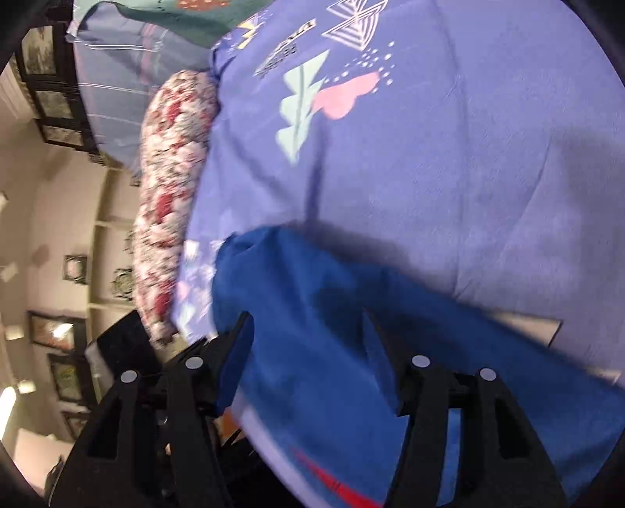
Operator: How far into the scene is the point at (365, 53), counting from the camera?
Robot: Approx. 0.187 m
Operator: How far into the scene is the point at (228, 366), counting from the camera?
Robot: Approx. 0.080 m
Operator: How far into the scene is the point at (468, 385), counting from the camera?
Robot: Approx. 0.063 m
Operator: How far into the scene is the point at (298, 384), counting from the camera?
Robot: Approx. 0.165 m
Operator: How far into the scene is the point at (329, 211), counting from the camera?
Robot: Approx. 0.215 m
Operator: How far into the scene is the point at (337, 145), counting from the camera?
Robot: Approx. 0.214 m
